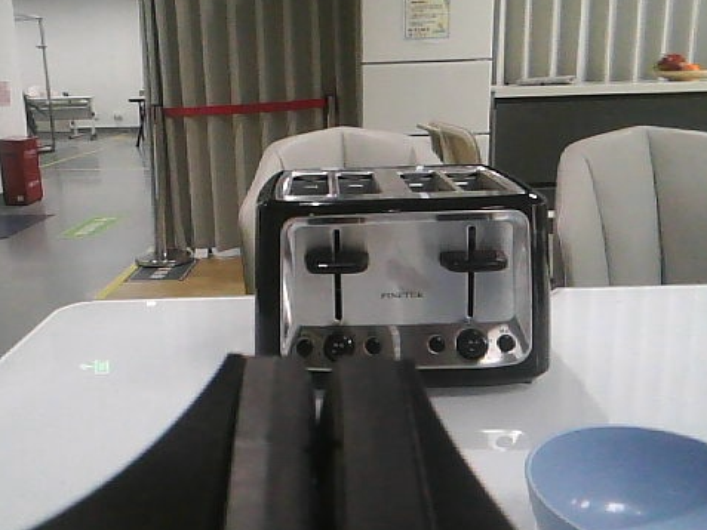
Is it the case that the surface at 369,493 lies farther from the camera than the surface at 108,316?
Answer:
No
In this picture, how far from the camera is the surface at 592,197 (meters)?
Answer:
1.401 m
What is the Euclidean distance between the surface at 403,400 and the surface at 108,316 (meters)?
Answer:
0.837 m
